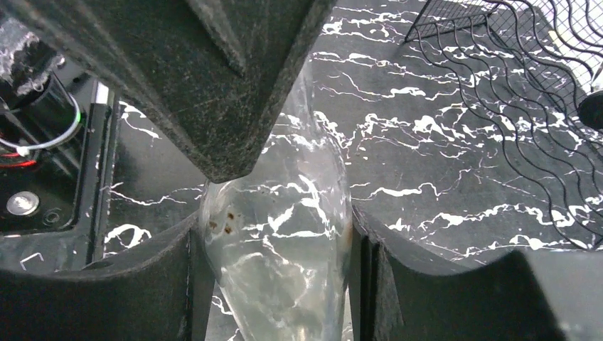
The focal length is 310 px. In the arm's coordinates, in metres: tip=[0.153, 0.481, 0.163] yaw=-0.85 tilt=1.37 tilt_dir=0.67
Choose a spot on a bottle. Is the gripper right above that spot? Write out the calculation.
Bottle: pixel (275, 225)
Going straight down, the gripper lands at: (285, 210)
Offset right in the image ≈ -0.011 m
Offset up in the image ≈ -0.021 m
Image right, in the arm's axes = (cos(yaw), sin(yaw)) = (cos(-0.85), sin(-0.85)) = (0.660, -0.751)
Image up, in the arm's axes = (-sin(yaw), cos(yaw)) = (0.751, 0.660)
Move = offset right × image right + offset up × image up = -0.011 × (0.660, -0.751) + (-0.021) × (0.751, 0.660) = (-0.023, -0.006) m
New position = tip + move = (0.153, 0.481) + (-0.023, -0.006) = (0.130, 0.475) m
Length of the move = √((-0.023)² + (-0.006)²) = 0.024 m
Lined up (within 0.02 m)? 0.024 ≥ 0.02, so no
